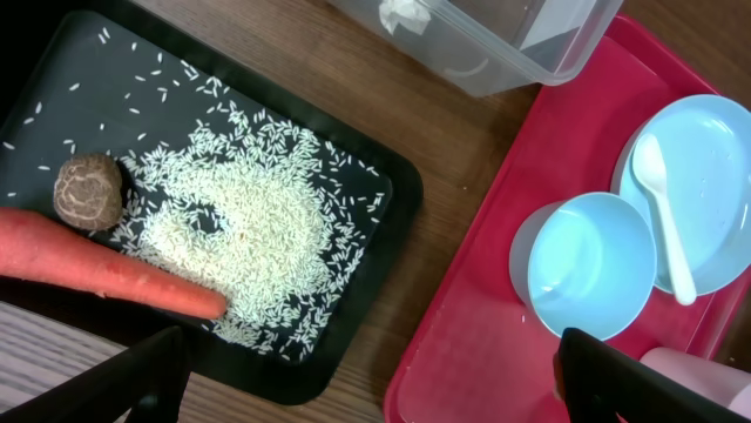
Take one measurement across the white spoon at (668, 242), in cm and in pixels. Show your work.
Physical span ≈ 15.6 cm
Endpoints: (640, 137), (686, 305)
Apparent span = √((686 - 640)² + (305 - 137)²) = 174 px
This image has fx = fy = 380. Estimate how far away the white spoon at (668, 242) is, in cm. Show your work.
Depth = focal length × physical span / apparent span = 380 × 15.6 / 174 = 34.1 cm
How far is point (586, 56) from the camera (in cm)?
21.9
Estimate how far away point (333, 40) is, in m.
0.283
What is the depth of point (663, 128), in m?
0.351
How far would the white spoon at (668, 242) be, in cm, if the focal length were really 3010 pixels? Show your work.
Depth = focal length × physical span / apparent span = 3010 × 15.6 / 174 = 269.9 cm
